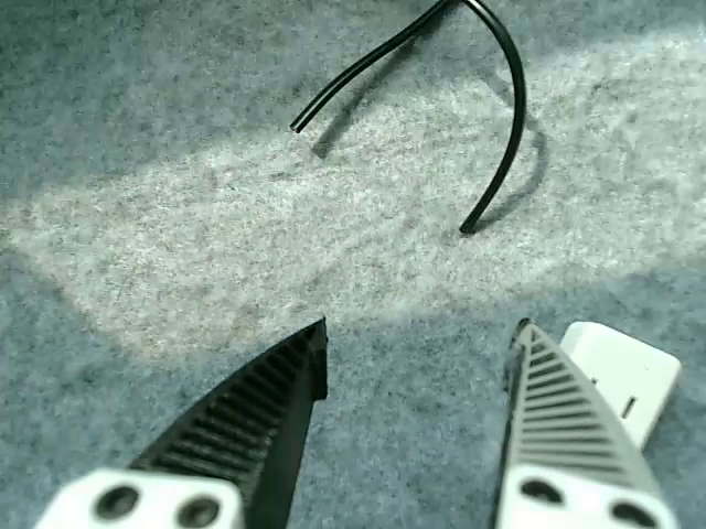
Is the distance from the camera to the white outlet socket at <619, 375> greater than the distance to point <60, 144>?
No.
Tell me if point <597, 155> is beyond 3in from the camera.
Yes.
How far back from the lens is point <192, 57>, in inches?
7.6in.
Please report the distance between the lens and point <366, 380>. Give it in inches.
6.6in.
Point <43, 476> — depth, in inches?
6.9in.
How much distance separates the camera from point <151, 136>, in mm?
190mm.
